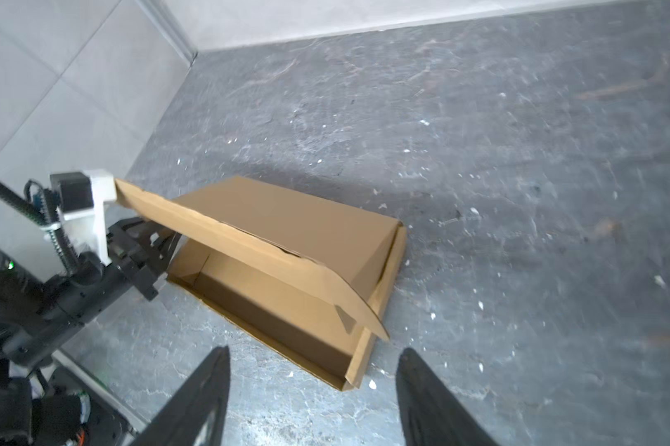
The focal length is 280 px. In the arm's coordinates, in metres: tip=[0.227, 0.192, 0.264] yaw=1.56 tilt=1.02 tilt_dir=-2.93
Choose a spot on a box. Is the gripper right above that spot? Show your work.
Box: pixel (290, 259)
Where the gripper would land: (390, 366)
Gap right in the image ≈ -0.039 m
Gap up in the image ≈ 0.060 m
Image right, in the arm's axes = (cos(yaw), sin(yaw)) = (cos(1.56), sin(1.56)) = (0.011, 1.000)
Image up, in the arm's axes = (-sin(yaw), cos(yaw)) = (-1.000, 0.011)
Move = gap right * image right + gap up * image up = -0.039 * (0.011, 1.000) + 0.060 * (-1.000, 0.011) = (-0.060, -0.038) m
Target = tip + move = (0.227, 0.192) + (-0.060, -0.038) = (0.167, 0.154) m
Distance to move = sqrt((-0.060)^2 + (-0.038)^2) = 0.071 m
Lined up (within 0.02 m)? 0.071 >= 0.02, so no
